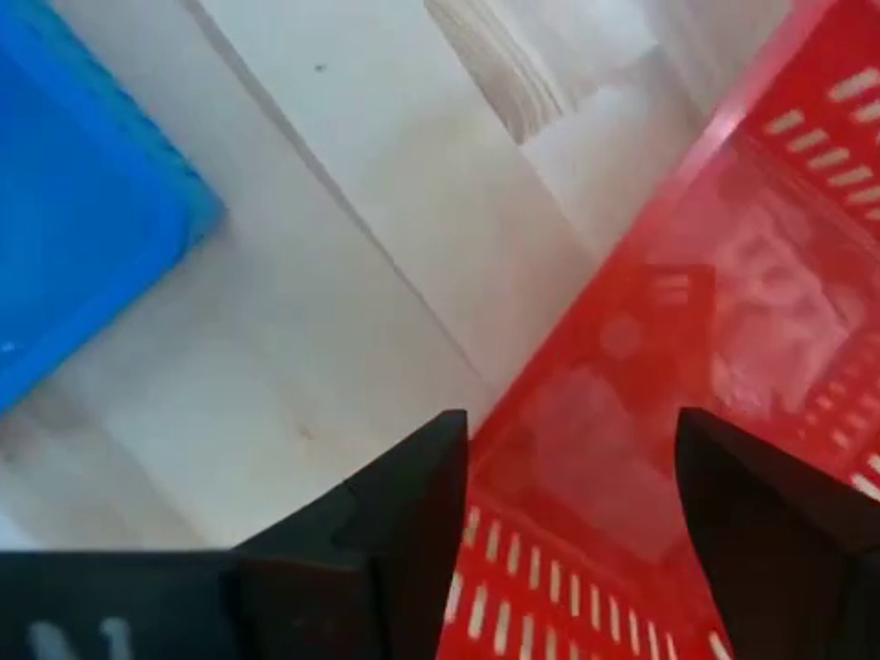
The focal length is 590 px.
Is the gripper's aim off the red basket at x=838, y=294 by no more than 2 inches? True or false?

false

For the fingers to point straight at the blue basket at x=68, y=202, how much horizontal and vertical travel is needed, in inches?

Slide 4.9 inches to the left and 1.4 inches up.

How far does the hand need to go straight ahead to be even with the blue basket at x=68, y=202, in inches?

2.2 inches in the pointing direction.

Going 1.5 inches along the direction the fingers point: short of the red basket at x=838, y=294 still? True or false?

true

